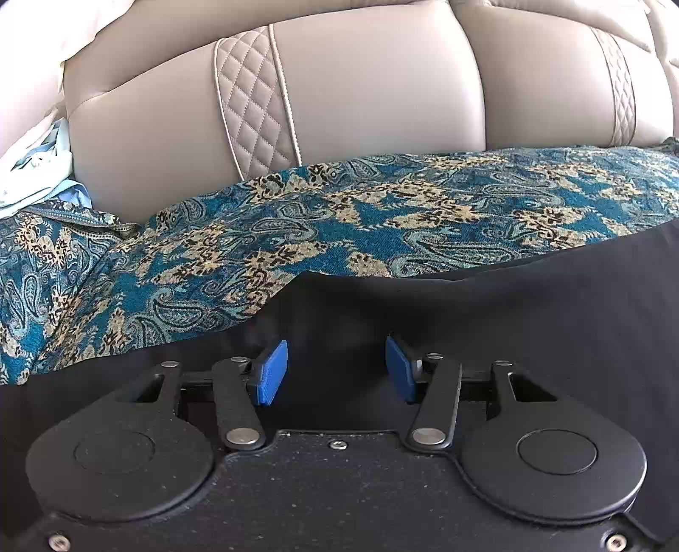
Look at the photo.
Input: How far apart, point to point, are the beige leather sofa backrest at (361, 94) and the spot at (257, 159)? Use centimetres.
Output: It comes to 15.8 centimetres.
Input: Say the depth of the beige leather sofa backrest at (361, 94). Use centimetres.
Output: It's 35.9 centimetres away.
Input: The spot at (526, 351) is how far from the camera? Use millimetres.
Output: Estimated at 128 millimetres.
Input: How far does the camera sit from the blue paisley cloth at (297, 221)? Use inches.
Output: 11.4 inches, roughly.
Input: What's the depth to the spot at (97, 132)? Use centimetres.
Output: Looks like 35.7 centimetres.
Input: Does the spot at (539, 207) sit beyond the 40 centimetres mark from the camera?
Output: No
